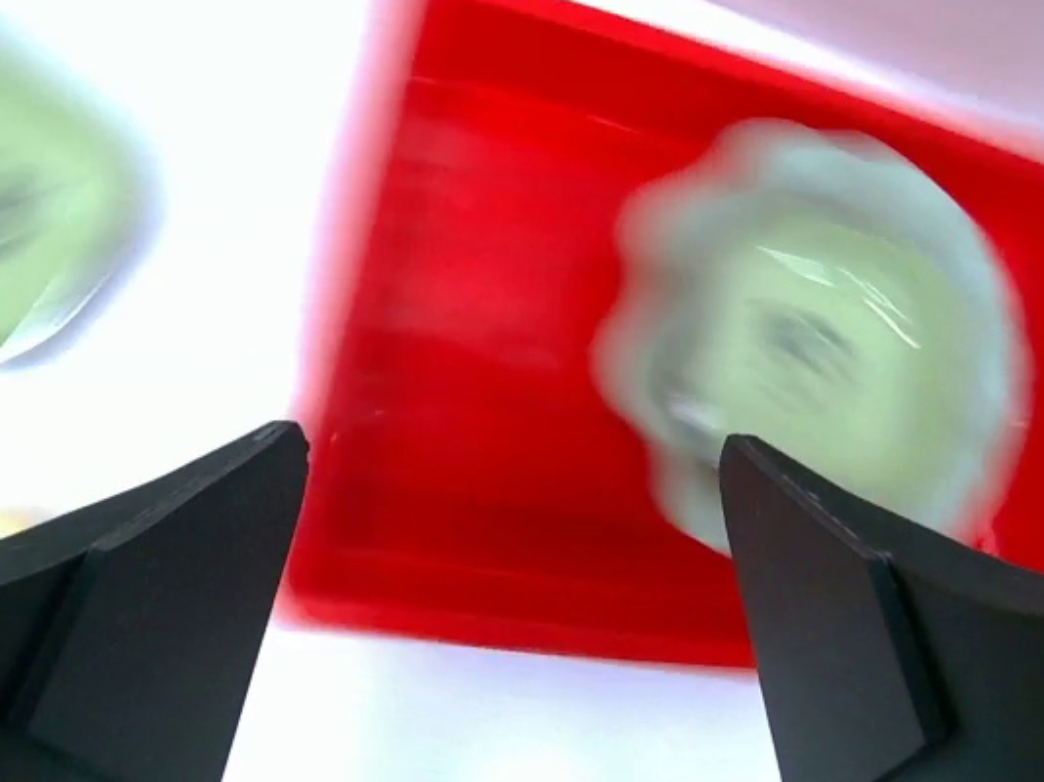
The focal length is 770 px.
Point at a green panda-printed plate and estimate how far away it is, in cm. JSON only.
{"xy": [24, 178], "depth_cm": 35.3}
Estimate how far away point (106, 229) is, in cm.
36.7
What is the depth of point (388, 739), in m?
0.378
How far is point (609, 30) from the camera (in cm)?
35.4
